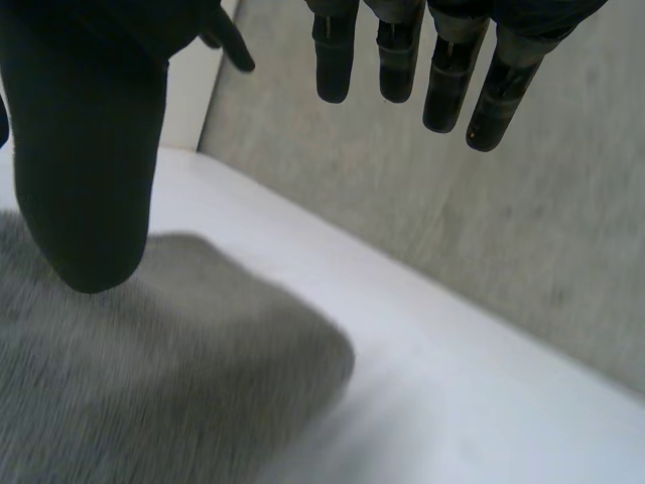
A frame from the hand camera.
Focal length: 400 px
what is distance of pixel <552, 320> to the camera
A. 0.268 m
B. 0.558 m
B
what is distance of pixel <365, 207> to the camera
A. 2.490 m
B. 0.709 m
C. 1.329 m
B
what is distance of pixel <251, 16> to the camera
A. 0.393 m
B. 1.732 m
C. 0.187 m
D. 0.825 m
D
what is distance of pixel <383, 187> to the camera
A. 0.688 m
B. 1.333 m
A
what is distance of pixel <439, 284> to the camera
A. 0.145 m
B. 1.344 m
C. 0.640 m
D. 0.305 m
C
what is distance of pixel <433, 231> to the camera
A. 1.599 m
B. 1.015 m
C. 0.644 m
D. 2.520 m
C
